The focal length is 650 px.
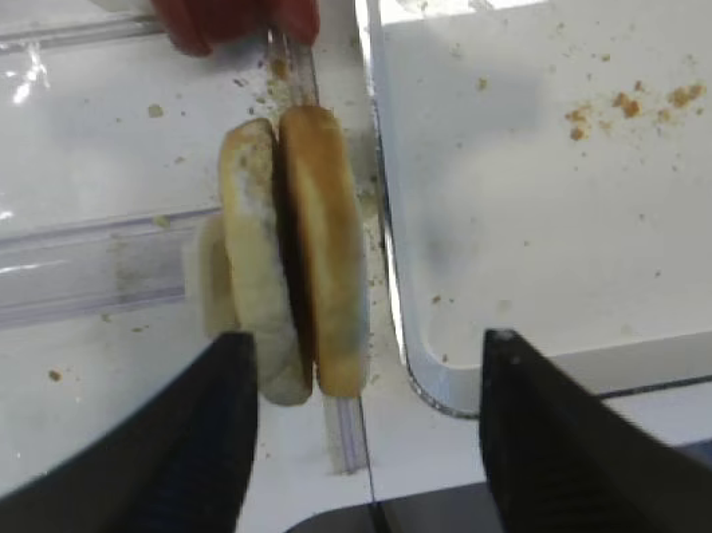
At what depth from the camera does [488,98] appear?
9.97 inches

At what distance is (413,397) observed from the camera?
27.8 cm

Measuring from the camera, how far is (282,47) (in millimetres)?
246

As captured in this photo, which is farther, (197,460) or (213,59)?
(213,59)

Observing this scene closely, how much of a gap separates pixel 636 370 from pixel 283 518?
158 millimetres

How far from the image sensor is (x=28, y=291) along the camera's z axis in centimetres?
25.6

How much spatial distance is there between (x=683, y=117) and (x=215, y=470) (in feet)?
0.79

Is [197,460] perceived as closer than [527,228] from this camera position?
Yes

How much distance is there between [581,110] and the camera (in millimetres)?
257

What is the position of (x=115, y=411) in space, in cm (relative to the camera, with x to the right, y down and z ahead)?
(-9.5, 5.7, 26.8)

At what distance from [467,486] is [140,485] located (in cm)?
23.8

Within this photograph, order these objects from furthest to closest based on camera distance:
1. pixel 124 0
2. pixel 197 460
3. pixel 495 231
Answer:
pixel 495 231 → pixel 124 0 → pixel 197 460

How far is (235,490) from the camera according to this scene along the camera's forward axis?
108mm

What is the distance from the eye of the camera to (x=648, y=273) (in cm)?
27.3

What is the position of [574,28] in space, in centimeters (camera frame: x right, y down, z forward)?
(8.5, -9.2, 25.1)

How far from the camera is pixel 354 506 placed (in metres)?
0.28

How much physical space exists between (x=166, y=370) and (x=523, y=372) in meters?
0.20

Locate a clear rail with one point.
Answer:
[55, 272]
